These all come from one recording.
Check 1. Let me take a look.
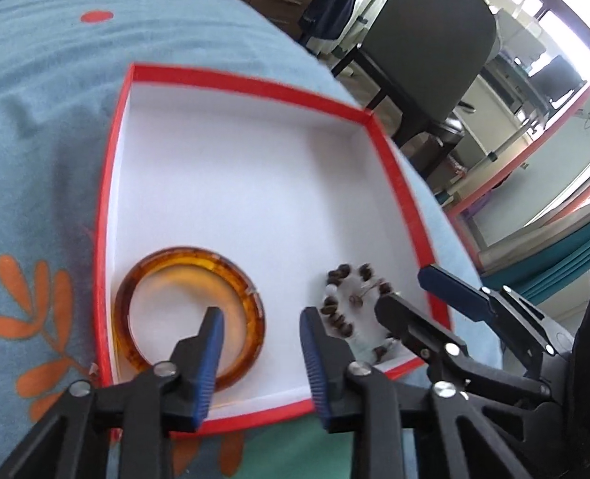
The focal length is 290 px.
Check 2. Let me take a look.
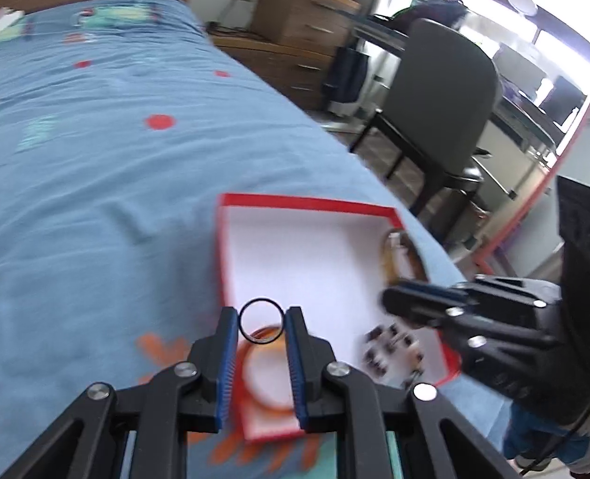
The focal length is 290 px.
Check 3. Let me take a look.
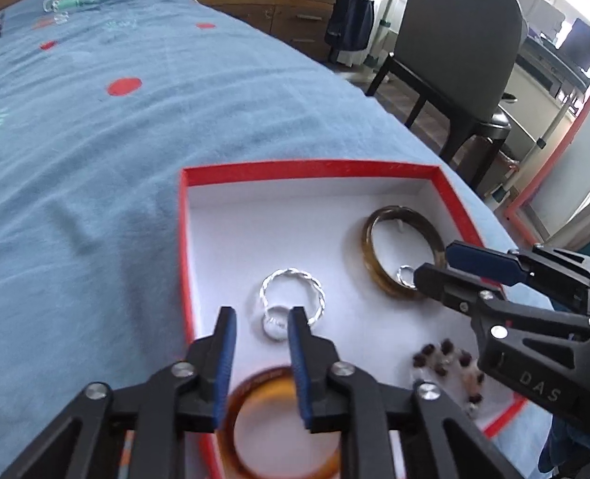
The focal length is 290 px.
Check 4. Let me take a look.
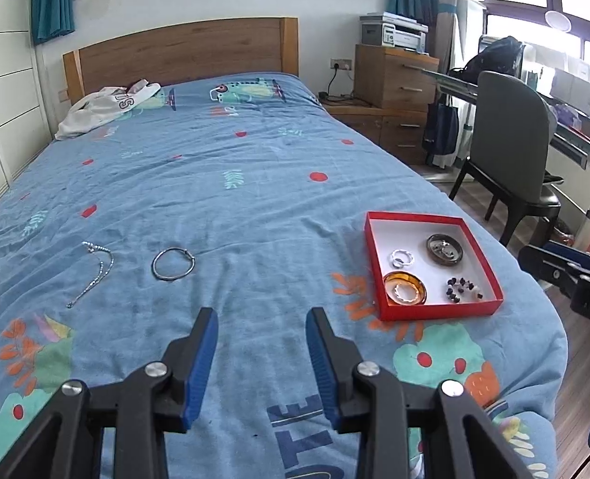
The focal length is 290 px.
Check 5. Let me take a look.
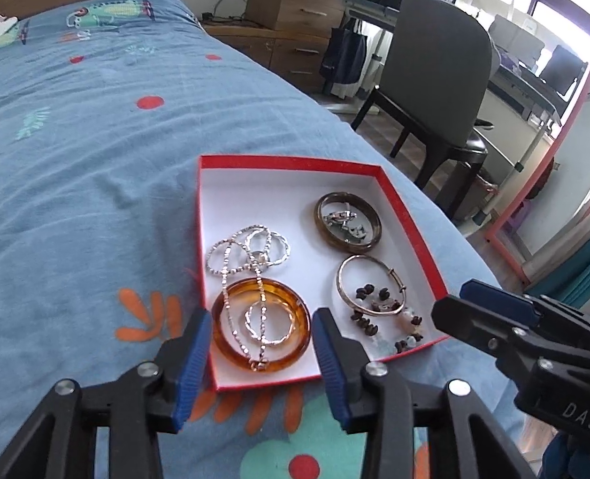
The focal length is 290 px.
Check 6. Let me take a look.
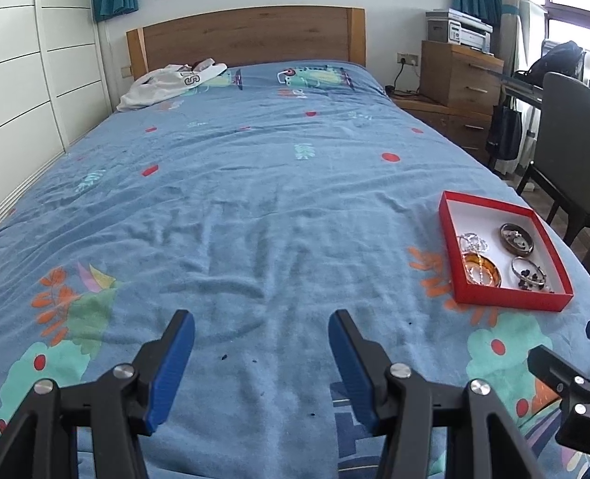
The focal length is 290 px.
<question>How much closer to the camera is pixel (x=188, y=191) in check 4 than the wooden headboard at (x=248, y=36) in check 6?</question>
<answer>86.2 cm</answer>
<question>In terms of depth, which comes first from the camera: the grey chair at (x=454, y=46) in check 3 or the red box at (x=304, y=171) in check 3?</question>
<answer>The red box</answer>
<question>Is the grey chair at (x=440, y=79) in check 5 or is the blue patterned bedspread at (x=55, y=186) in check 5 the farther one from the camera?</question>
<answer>The grey chair</answer>
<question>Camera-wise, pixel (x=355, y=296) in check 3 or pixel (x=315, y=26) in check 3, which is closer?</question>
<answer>Pixel (x=355, y=296) in check 3</answer>
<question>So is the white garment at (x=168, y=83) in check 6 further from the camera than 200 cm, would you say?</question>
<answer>No</answer>
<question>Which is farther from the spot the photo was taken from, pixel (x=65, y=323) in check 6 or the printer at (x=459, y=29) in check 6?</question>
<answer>The printer at (x=459, y=29) in check 6</answer>
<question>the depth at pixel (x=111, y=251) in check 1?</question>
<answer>11.9 cm</answer>
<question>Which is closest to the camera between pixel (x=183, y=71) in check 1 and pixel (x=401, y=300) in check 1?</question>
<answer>Pixel (x=401, y=300) in check 1</answer>
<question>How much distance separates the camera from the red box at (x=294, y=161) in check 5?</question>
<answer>28.7 cm</answer>
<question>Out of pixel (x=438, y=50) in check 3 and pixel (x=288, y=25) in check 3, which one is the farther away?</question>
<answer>Pixel (x=288, y=25) in check 3</answer>
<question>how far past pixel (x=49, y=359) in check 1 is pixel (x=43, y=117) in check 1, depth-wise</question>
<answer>4.3 cm</answer>
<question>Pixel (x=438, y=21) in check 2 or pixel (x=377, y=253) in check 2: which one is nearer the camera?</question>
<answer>Pixel (x=377, y=253) in check 2</answer>
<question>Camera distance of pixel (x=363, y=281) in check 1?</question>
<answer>19.3 cm</answer>
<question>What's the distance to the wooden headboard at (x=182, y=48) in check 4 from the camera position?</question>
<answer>139.7 cm</answer>
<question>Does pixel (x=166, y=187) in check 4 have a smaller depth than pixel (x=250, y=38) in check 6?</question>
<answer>Yes</answer>
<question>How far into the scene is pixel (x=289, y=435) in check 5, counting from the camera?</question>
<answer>16.3 cm</answer>
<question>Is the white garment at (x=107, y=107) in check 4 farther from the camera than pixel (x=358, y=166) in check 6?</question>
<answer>Yes</answer>
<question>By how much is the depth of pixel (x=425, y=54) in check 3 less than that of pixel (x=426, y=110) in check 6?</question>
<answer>83.5 cm</answer>
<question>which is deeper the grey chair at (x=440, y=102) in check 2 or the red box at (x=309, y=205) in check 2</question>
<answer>The grey chair</answer>
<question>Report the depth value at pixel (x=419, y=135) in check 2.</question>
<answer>88.9 cm</answer>
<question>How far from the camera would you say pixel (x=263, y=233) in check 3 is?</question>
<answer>18.8 cm</answer>
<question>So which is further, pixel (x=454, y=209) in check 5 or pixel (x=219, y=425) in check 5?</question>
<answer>Pixel (x=454, y=209) in check 5</answer>
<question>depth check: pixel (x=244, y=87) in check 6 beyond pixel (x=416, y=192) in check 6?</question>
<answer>Yes</answer>
